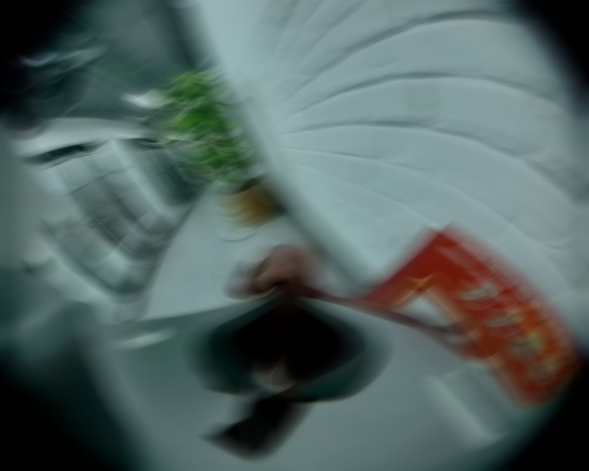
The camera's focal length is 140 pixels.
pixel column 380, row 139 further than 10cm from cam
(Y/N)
Y.
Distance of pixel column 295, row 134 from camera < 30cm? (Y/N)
N.
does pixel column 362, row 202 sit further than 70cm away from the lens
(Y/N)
N.
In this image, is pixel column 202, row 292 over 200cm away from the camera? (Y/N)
N.
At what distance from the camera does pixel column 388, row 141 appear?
Depth: 16.1cm.
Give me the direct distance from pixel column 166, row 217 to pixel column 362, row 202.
About 421.7cm.
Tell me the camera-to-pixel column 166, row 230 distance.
256.8cm from the camera.
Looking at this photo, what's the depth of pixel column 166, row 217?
It's roughly 276.2cm from the lens.
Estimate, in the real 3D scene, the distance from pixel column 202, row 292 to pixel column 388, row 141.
About 133.9cm.
